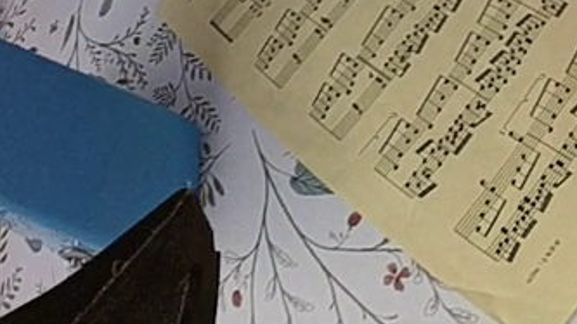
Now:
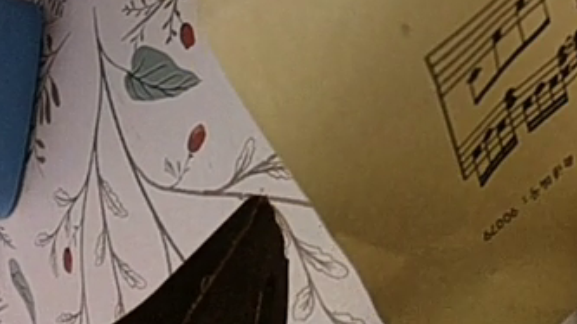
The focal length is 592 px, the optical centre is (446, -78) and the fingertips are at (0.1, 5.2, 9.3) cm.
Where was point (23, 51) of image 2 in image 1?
[187, 153]
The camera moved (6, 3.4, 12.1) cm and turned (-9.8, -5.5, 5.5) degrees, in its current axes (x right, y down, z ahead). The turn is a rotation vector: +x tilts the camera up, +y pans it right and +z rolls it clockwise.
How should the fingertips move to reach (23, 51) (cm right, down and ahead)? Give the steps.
Same point in image 1: (187, 153)
Lens distortion: too large to triangulate
Depth by eye ≈ 17.2 cm
Right of the camera ≈ -15.3 cm
Down from the camera ≈ 4.6 cm
Offset = (right, down, depth) − fingertips = (-15.3, 4.6, 17.2) − (0.1, 5.2, 9.3) = (-15.4, -0.6, 7.9) cm
Would closing now pinch that exact spot? no
